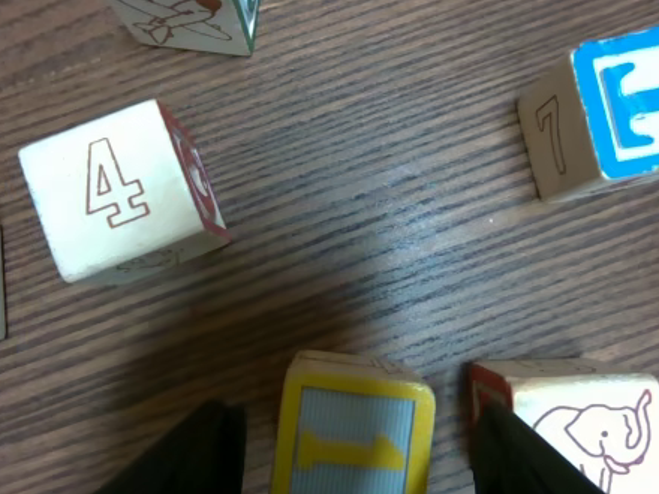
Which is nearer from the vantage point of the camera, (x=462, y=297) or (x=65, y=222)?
(x=65, y=222)

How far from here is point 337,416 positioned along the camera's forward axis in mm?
92

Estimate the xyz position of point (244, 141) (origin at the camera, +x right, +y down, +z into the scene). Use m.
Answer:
(-0.022, -0.028, 0.129)

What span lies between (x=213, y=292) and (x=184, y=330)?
0.01 meters

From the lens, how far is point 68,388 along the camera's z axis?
4.87 inches

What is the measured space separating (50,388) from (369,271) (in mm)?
86

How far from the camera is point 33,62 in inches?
5.18

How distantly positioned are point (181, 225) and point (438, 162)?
0.07 meters

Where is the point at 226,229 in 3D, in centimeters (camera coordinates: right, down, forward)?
(-2.6, -0.4, 12.4)

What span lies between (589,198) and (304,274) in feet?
0.26

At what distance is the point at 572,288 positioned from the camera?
125mm

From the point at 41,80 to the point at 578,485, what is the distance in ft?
0.49

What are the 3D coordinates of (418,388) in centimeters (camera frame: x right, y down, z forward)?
(1.7, 2.7, 9.3)

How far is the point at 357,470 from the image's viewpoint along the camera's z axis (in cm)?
9.1

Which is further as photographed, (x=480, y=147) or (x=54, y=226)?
(x=480, y=147)

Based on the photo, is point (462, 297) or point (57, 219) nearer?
point (57, 219)

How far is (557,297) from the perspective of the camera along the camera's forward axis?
0.409ft

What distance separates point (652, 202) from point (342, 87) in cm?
8.8

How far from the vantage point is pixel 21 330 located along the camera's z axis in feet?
0.41

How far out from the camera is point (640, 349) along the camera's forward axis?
4.86 inches

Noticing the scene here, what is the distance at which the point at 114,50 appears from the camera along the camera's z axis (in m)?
0.13
